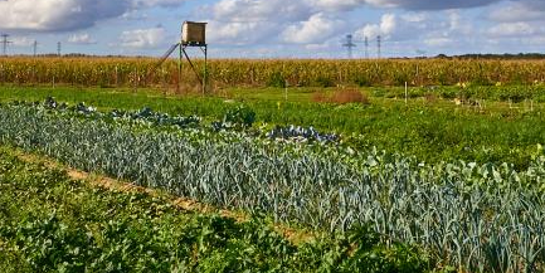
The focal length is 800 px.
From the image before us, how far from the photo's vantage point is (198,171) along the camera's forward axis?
10.5 meters

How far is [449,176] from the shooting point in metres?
8.52

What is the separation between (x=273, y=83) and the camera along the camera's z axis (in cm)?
4758

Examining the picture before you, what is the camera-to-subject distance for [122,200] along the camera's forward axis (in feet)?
34.9

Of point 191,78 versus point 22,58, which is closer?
point 191,78

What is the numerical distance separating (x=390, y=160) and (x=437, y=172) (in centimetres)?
205

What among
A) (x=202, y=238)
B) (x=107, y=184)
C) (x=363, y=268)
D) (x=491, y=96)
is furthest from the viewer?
(x=491, y=96)

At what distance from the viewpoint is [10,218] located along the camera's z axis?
9973 millimetres

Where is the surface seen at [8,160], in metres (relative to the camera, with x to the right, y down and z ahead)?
(-4.90, 0.44, 14.83)

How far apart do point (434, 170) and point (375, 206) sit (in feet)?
7.53

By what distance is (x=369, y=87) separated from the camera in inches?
1824

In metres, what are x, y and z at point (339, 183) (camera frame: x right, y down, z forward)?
(0.73, 0.51, 8.75)

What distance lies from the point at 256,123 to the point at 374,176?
11.7m

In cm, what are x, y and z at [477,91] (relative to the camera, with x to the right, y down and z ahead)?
(920, -203, 3562)

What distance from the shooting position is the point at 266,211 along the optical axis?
9.31 m

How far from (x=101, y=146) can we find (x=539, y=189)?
744 centimetres

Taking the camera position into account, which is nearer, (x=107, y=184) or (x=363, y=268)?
(x=363, y=268)

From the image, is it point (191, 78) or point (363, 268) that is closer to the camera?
point (363, 268)

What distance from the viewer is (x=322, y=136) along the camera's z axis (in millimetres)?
15863

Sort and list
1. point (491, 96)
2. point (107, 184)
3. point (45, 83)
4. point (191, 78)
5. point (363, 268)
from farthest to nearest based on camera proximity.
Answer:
point (45, 83)
point (191, 78)
point (491, 96)
point (107, 184)
point (363, 268)

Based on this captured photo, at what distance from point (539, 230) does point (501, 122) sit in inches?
487

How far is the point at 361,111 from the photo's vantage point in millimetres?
22427

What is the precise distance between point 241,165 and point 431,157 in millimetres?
4387
